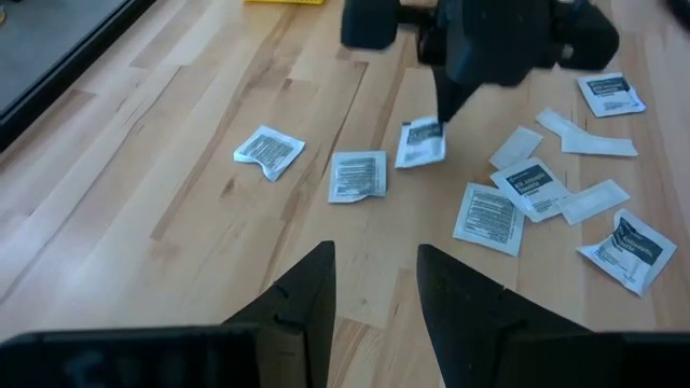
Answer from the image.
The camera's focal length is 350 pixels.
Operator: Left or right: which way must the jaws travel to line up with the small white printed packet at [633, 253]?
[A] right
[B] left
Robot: A
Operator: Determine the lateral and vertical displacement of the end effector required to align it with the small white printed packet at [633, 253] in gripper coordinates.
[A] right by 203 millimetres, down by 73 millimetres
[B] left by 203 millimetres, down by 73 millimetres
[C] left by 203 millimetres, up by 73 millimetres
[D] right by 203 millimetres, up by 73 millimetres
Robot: A
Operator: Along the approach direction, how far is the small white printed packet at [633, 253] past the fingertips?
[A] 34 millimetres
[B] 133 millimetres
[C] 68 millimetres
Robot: B
